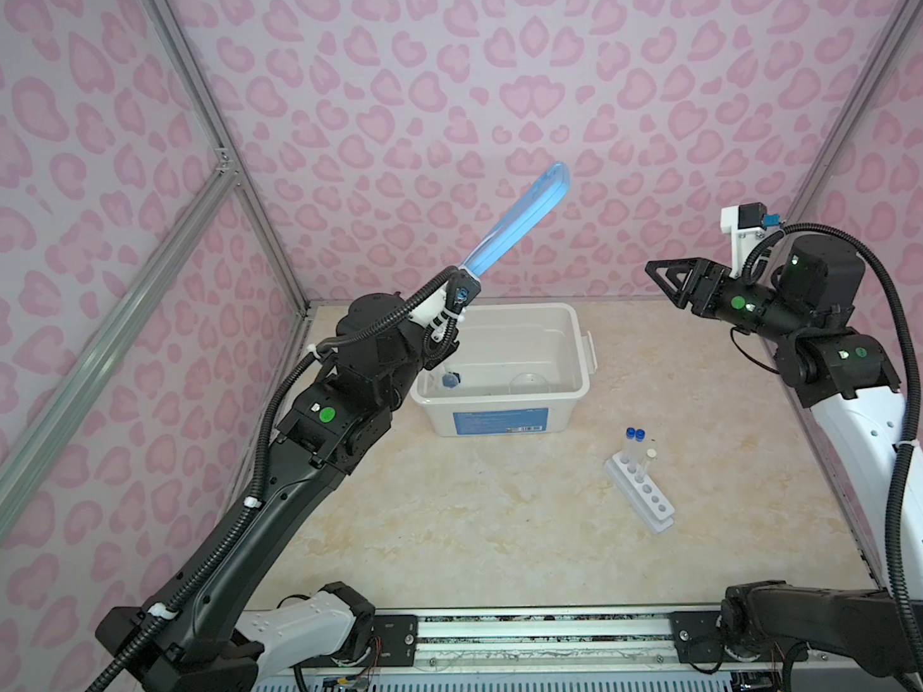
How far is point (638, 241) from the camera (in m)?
1.135
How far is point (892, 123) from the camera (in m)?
0.826
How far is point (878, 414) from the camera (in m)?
0.441
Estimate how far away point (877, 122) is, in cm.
86.0
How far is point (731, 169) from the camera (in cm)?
99.6
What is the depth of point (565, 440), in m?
0.975
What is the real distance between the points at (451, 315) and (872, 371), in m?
0.424
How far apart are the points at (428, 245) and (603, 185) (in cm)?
42.4
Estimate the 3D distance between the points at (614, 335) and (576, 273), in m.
0.189
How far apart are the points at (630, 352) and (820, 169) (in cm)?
53.6
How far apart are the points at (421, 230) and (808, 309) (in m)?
0.832
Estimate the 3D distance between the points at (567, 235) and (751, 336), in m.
0.518
